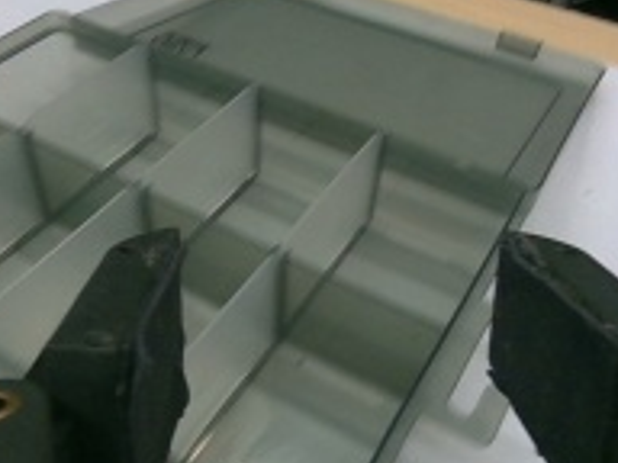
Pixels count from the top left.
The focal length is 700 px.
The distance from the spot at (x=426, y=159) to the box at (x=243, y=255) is 0.069 metres.
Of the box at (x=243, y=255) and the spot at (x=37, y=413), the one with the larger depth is the box at (x=243, y=255).
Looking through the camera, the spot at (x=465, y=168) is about 0.220 metres away.
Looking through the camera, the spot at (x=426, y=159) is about 0.225 metres away.
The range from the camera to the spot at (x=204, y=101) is 0.264 metres.
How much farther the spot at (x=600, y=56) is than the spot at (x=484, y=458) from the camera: 0.208 metres.
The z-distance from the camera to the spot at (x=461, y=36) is 0.349 metres.
